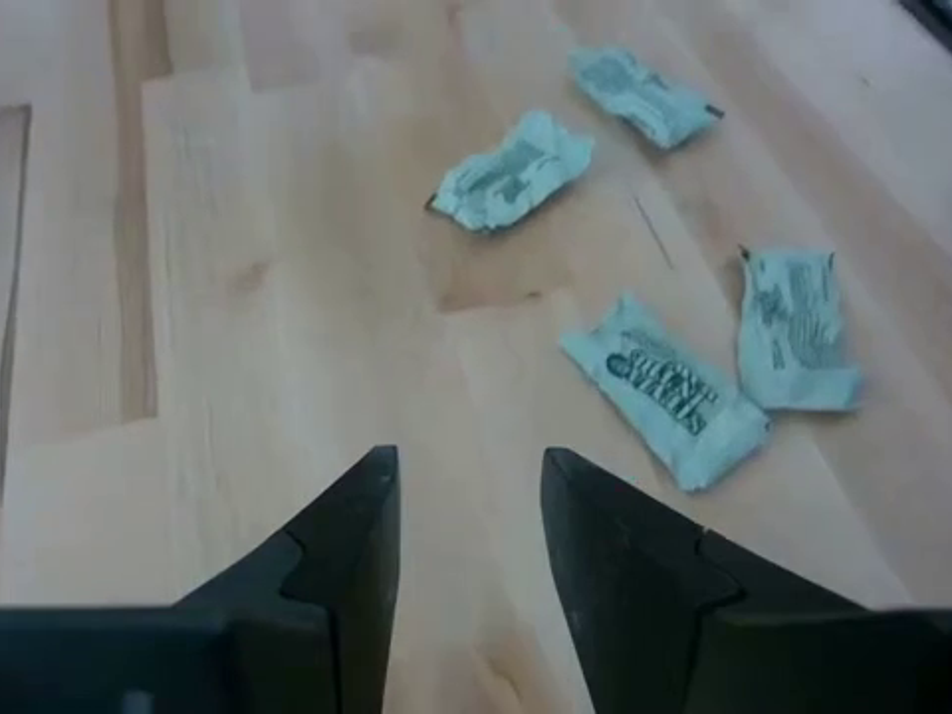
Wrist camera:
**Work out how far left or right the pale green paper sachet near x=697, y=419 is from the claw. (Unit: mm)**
67 millimeters right, more or less.

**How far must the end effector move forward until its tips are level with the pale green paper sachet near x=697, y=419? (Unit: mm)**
That'd be 63 millimeters.

